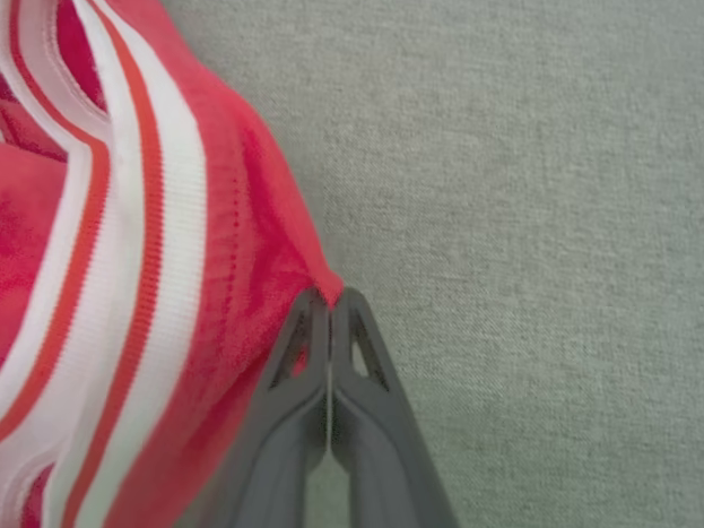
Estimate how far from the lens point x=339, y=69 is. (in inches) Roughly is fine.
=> 8
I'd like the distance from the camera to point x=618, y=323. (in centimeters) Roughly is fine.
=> 18
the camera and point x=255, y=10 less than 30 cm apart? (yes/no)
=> yes
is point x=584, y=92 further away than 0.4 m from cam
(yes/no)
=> no
